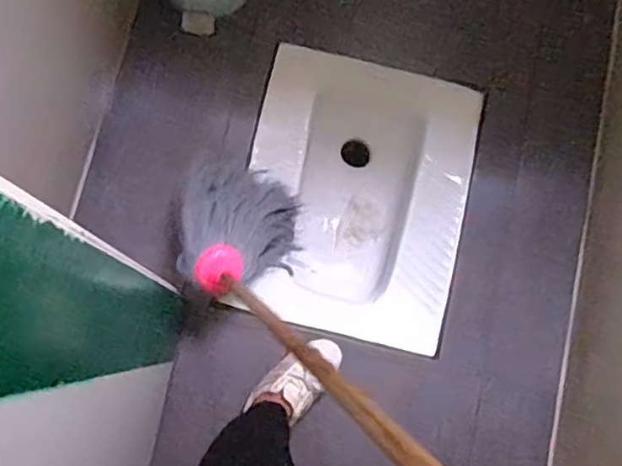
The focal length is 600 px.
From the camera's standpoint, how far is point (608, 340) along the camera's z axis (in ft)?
3.559

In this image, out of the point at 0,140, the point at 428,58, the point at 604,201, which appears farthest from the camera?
the point at 428,58

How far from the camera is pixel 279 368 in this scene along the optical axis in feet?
3.609

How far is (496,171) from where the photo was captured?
1.241m

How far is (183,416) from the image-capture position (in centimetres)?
110.0

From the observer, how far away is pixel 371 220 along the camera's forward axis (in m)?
1.334

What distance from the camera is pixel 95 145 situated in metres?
1.193

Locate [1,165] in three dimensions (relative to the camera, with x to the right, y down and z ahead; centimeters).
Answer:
(-54.6, -12.0, 104.0)

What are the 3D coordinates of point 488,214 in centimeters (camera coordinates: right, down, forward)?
(35.8, -3.8, 122.8)

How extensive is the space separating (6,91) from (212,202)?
0.402 meters

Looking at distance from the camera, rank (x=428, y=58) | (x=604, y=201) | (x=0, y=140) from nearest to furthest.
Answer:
(x=0, y=140) → (x=604, y=201) → (x=428, y=58)

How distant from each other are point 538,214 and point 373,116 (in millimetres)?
415

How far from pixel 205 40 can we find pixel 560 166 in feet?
2.498

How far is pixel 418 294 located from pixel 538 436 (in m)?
0.347

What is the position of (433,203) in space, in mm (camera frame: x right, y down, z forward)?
(247, -61, 1232)

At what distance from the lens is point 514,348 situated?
3.959 feet

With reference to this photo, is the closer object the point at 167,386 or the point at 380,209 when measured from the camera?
the point at 167,386

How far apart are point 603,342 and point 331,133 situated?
71.2 cm

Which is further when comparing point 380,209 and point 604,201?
point 380,209

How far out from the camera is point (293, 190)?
3.955 feet

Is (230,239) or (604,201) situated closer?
(230,239)

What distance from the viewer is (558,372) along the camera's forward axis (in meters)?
1.170

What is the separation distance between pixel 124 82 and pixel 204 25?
20.1 centimetres
